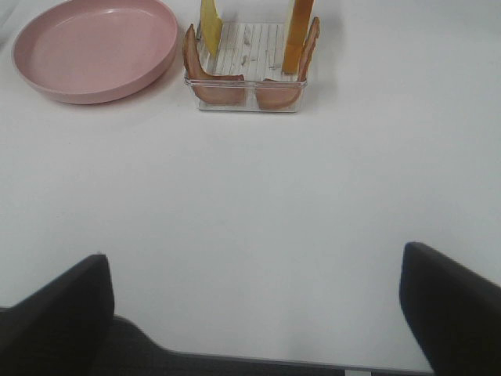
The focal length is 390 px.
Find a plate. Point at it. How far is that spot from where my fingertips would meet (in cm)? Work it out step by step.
Where the fingertips would meet: pixel (251, 275), depth ≈ 12.0 cm
Plate: pixel (88, 51), depth ≈ 51.2 cm
Ahead = object depth − fingertip depth = 51.2 − 12.0 = 39.2 cm
Right of the fingertips ≈ -21.1 cm
Down from the fingertips ≈ -19.0 cm
Distance = √(ahead² + right² + down²) = √(39.2² + (-21.1)² + (-19.0)²) = 48.4 cm
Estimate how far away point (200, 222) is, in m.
0.367
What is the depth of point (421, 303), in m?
0.108
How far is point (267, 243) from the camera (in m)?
0.352
